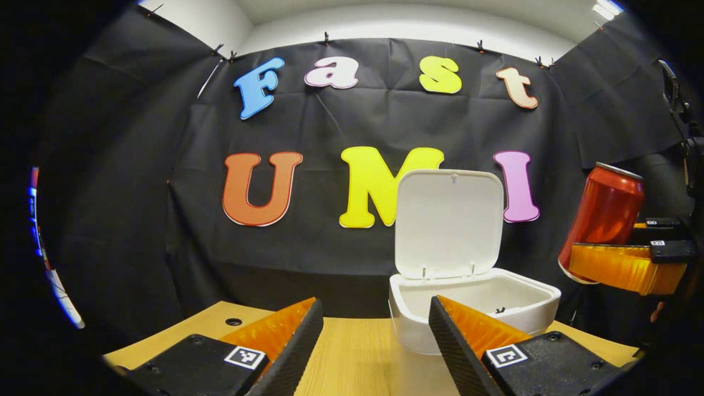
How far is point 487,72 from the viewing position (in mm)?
742

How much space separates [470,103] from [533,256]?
0.715 meters

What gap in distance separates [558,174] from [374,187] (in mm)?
723

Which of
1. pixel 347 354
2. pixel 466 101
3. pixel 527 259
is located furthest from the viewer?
pixel 466 101

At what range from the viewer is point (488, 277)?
30.8cm

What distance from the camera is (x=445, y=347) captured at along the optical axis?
0.093m

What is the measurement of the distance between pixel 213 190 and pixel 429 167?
735 mm

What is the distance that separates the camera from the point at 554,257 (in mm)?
565

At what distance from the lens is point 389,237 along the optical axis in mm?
661

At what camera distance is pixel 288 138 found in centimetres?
75.3

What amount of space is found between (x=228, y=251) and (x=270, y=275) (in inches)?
6.65

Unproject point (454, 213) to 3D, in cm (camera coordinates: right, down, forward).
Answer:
(15.9, 2.6, 33.0)

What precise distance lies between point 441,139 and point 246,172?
67.7 centimetres

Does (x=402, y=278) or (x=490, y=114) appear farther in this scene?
(x=490, y=114)

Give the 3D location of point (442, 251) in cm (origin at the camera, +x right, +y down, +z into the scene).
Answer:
(14.2, 9.7, 33.4)

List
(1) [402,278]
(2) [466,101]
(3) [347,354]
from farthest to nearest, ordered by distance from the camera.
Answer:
(2) [466,101]
(3) [347,354]
(1) [402,278]

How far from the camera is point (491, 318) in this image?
94mm

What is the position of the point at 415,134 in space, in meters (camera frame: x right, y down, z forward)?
(0.211, -0.251, 0.736)

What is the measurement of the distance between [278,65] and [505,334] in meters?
1.121

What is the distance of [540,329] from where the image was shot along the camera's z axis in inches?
5.54

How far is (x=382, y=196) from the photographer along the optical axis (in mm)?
688

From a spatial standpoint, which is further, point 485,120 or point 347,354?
point 485,120

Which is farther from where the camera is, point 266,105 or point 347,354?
point 266,105
